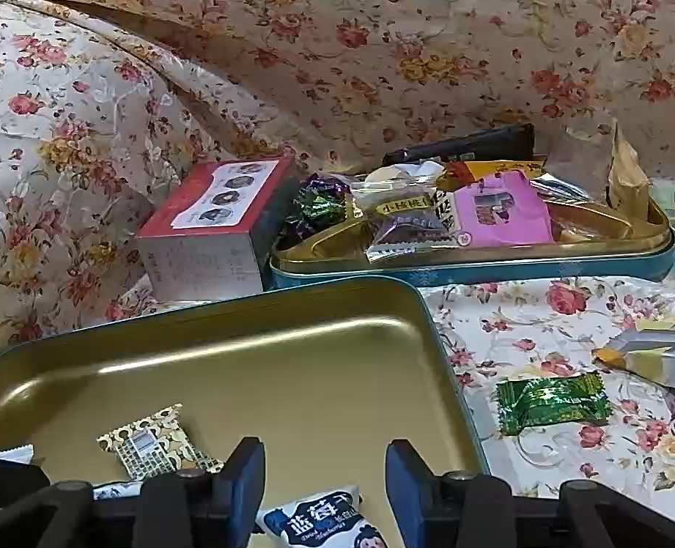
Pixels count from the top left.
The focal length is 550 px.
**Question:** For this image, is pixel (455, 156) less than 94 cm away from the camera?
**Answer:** yes

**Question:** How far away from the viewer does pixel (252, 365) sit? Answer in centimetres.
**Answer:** 33.5 cm

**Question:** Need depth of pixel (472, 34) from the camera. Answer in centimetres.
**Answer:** 43.1 cm

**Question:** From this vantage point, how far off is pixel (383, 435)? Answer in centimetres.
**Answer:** 26.6 cm

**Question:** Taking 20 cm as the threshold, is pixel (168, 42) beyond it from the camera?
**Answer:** yes

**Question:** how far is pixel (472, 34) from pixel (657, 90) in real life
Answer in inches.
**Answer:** 7.0 in

